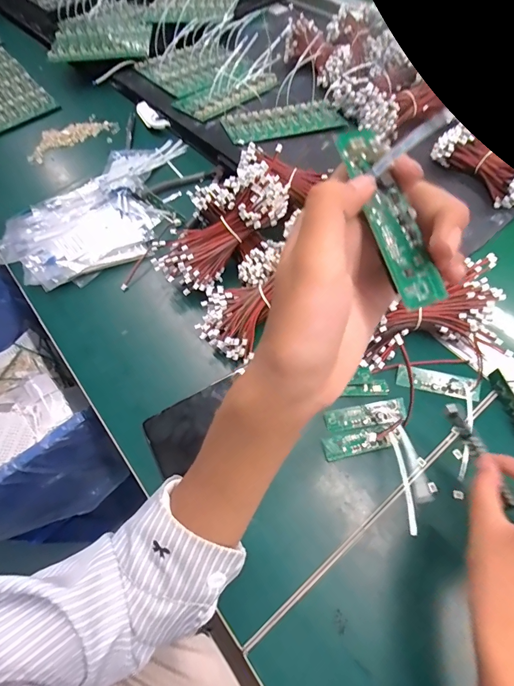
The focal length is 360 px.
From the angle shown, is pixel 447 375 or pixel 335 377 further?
pixel 447 375

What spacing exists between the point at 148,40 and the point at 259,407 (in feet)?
2.792

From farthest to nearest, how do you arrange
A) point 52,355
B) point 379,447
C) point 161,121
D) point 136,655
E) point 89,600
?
point 52,355 > point 161,121 > point 379,447 > point 136,655 > point 89,600

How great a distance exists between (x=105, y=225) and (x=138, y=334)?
16.8 centimetres

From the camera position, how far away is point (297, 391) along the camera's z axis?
6.10 inches

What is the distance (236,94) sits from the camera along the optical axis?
62.5 cm

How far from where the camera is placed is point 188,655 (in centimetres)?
40.2

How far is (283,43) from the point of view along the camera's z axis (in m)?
0.661

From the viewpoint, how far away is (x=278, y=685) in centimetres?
28.1

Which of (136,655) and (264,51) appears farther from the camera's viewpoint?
(264,51)

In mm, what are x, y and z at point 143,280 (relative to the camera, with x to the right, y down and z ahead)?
(-152, -85, 481)

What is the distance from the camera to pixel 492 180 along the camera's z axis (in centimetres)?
49.4

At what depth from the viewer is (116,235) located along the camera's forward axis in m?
0.483

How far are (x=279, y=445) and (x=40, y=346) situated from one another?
2.571 ft

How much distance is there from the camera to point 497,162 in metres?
0.484

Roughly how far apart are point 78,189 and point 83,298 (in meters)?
0.208

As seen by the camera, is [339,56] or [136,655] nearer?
[136,655]

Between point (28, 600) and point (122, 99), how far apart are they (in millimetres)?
747

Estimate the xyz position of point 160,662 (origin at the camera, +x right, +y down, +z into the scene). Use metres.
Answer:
(-0.106, 0.349, 0.390)

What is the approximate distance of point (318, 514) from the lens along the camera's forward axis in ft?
1.118

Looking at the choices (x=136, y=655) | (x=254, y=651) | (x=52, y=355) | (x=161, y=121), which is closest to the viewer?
(x=136, y=655)

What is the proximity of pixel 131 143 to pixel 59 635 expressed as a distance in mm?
646

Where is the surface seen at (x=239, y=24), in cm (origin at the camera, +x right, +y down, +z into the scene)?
(-3.4, -61.9, 69.5)
